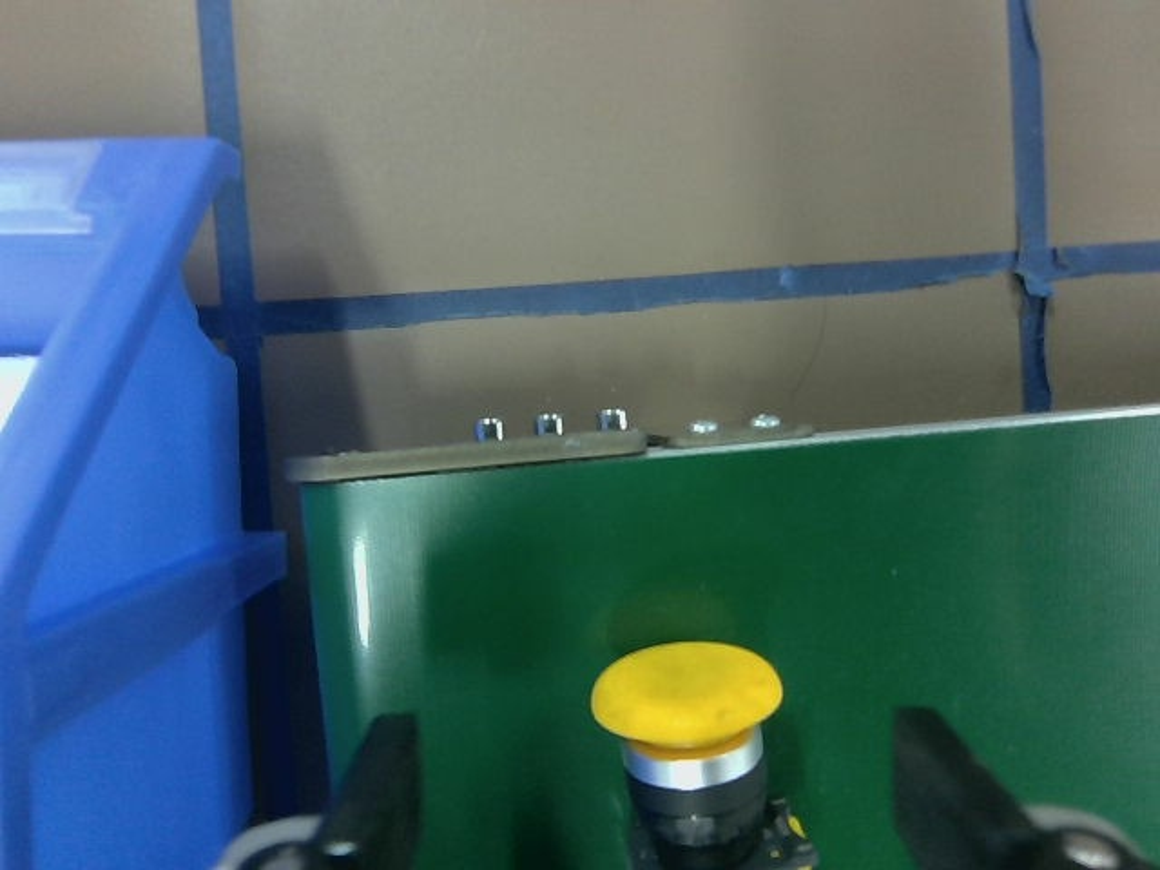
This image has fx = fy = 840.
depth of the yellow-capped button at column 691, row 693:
0.177m.
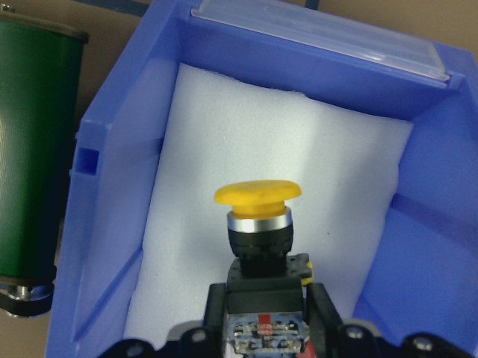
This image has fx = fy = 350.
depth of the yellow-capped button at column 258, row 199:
0.148m.
